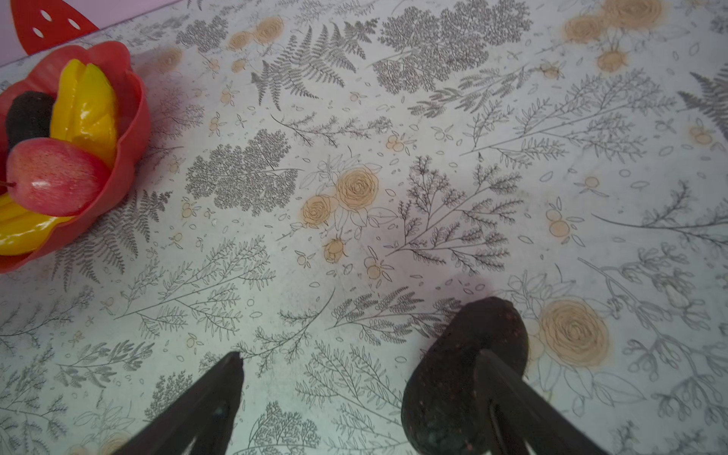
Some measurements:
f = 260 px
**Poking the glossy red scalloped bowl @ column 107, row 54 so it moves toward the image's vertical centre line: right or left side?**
Left

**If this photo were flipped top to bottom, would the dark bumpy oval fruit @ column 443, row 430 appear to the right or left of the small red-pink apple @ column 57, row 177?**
Right

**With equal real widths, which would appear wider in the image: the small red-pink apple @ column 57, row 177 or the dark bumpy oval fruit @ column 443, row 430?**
The dark bumpy oval fruit

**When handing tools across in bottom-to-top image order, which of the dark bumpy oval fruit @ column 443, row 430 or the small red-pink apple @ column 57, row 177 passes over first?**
The dark bumpy oval fruit

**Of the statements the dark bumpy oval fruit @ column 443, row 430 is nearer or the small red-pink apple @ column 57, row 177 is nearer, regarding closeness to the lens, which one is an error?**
The small red-pink apple is nearer

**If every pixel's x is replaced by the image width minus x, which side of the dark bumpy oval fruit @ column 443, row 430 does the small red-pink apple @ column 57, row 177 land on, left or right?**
Right

